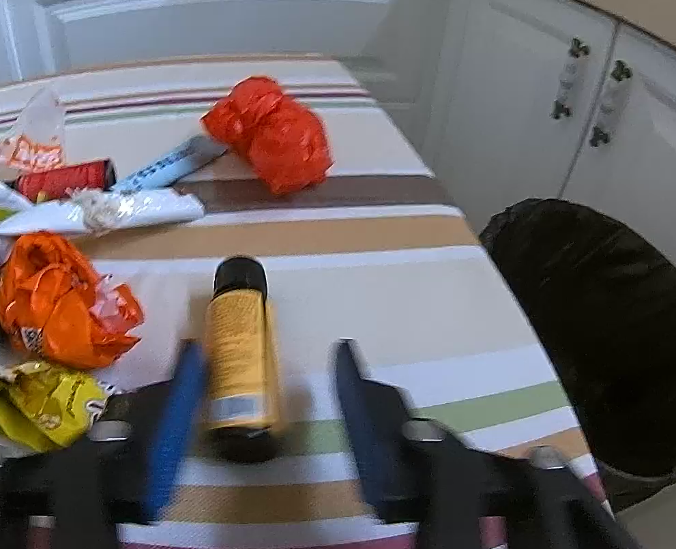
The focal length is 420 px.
### The spot at pixel (20, 239) is how far from the spot at pixel (56, 358) (cm)? Reply in plain English.
I'd say 5 cm.

### Does the spot at pixel (511, 213) lie beyond 80 cm of the camera? (Y/N)
N.

### By how much does the camera's distance to the spot at pixel (546, 184) exceed its distance to the spot at pixel (56, 358) (cm)? Reply in plain English.
Depth difference is 47 cm.

### how far is it the spot at pixel (511, 213) to the spot at pixel (546, 184)
Measure in cm. Reply in plain English.
Looks like 30 cm.

### what depth is the spot at pixel (90, 256) at
Measure in cm. Reply in plain English.
The camera is 16 cm from the spot at pixel (90, 256).

